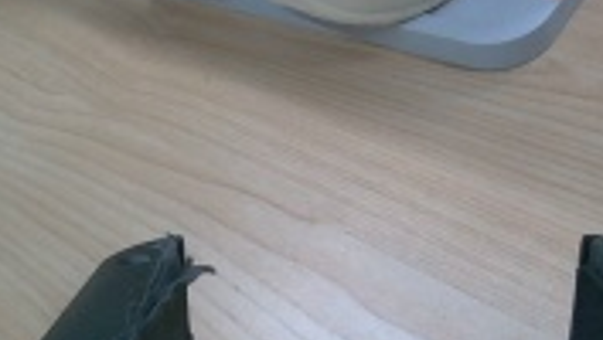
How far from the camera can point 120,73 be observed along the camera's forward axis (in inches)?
13.43

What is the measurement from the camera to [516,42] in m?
0.261

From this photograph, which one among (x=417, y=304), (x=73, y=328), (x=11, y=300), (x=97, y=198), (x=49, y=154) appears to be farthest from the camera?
(x=49, y=154)

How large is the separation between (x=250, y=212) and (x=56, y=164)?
0.100m

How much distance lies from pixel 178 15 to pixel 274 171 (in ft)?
0.403

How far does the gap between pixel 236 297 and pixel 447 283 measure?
0.224ft

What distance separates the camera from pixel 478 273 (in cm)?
21.7

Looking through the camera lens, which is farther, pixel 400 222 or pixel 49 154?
pixel 49 154

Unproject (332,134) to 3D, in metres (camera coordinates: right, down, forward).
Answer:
(0.011, -0.012, 0.274)

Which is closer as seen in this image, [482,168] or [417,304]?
[417,304]

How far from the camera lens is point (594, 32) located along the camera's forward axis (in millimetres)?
267

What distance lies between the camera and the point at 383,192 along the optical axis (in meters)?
0.249

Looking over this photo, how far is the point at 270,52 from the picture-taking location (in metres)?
0.317

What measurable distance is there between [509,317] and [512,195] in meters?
0.044

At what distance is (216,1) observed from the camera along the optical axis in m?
0.351

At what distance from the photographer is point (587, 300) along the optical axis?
9.4 cm

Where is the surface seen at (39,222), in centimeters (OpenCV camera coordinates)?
(-10.3, 2.1, 29.2)

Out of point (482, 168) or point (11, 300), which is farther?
point (11, 300)

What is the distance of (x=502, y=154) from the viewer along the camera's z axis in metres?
0.244

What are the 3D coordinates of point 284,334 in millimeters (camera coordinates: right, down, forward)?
(-5, 51, 224)

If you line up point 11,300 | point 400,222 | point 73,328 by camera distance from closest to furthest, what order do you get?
1. point 73,328
2. point 400,222
3. point 11,300

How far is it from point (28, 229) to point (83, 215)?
2.4 centimetres

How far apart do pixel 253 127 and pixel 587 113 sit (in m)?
0.121
